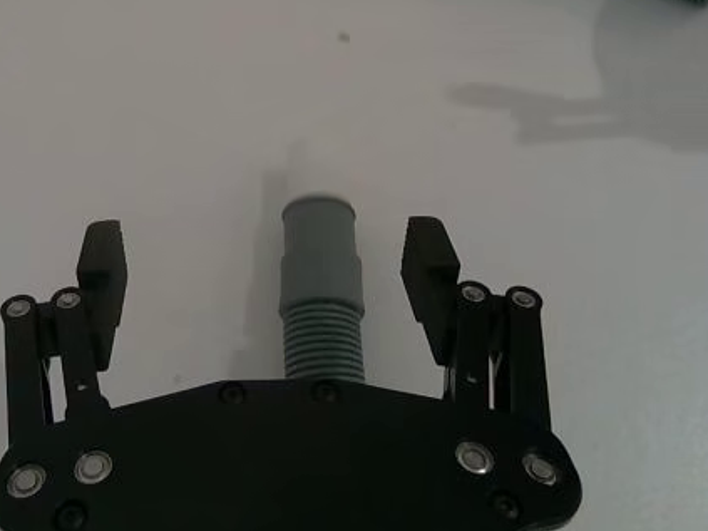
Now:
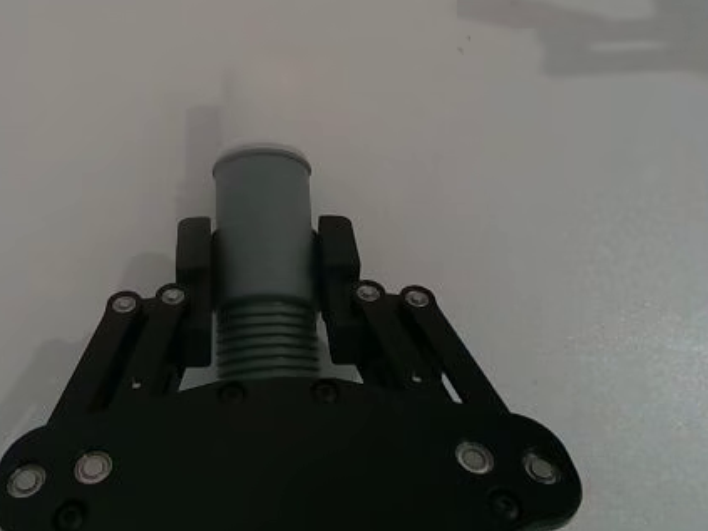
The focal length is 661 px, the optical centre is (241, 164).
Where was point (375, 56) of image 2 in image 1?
[387, 133]
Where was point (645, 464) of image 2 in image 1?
[603, 427]
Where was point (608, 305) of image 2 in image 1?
[572, 312]
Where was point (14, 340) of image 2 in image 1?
[130, 338]
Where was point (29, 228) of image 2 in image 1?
[137, 260]
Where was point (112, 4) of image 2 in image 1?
[189, 101]
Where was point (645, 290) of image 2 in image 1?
[601, 300]
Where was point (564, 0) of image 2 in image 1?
[533, 87]
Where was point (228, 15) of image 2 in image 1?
[275, 107]
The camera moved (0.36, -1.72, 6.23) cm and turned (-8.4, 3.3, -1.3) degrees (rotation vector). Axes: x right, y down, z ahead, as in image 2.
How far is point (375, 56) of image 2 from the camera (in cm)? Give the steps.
Match in image 1: (387, 133)
Lens distortion: small
Without the rotation = (387, 133) rotated by (8.4, -3.3, 1.3) degrees = (351, 38)
Parallax in x = 351 - 375 = -24 px
Pixels from centre = 351 - 241 = 110 px
Depth = (focal length × move right - pixels from centre × move ahead) / parallax = (661 × 0.36 - 110 × 6.23) / (-24) = (237.96 - 685.3) / (-24) = -447.34 / (-24) = 18.6 cm
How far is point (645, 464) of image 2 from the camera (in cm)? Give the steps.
Match in image 1: (603, 427)
Lens distortion: small
Without the rotation = (603, 427) rotated by (8.4, -3.3, 1.3) degrees = (536, 322)
Parallax in y = 322 - 464 = -142 px
Pixels from centre = 322 - 164 = 158 px
Depth = (focal length × move down - pixels from centre × move ahead) / parallax = (661 × (-1.72) - 158 × 6.23) / (-142) = (-1136.92 - 984.34) / (-142) = -2121.26 / (-142) = 14.9 cm
